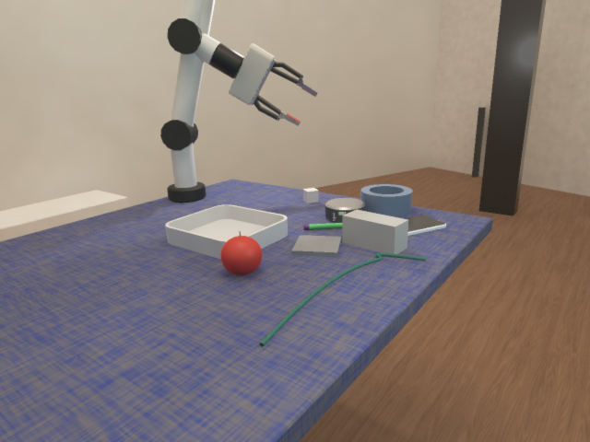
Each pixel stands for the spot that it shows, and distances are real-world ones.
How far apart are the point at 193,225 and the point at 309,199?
0.304 meters

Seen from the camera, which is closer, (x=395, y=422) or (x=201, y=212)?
(x=201, y=212)

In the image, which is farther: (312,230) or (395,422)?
(395,422)

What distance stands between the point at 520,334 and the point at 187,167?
1.290 meters

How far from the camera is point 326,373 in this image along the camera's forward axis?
437 millimetres

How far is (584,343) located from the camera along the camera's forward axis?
4.818ft

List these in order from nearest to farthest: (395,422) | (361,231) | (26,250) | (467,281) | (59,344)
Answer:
(59,344) → (361,231) → (26,250) → (395,422) → (467,281)

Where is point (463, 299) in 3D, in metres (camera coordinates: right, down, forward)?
(0.702, 0.329, 1.779)

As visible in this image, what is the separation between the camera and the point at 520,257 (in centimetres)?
217.1

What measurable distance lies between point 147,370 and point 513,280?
73.90 inches

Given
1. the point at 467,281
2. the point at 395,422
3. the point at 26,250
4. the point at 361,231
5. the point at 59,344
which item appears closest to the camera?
the point at 59,344

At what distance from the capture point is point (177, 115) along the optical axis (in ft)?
3.401

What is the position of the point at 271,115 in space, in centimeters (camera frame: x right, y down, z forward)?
(-5.9, -26.4, 106.4)

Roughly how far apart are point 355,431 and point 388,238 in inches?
26.56

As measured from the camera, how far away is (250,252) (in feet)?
2.097

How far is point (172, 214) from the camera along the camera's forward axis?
995 mm

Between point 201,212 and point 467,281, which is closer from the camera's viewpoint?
point 201,212

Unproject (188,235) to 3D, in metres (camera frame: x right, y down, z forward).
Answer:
(-0.191, 0.026, 0.765)

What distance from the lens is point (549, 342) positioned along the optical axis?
58.26 inches

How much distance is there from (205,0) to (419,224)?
2.246 ft

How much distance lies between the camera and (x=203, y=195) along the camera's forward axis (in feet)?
3.646

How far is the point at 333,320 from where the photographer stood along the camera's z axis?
53.1cm

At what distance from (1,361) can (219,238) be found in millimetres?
411
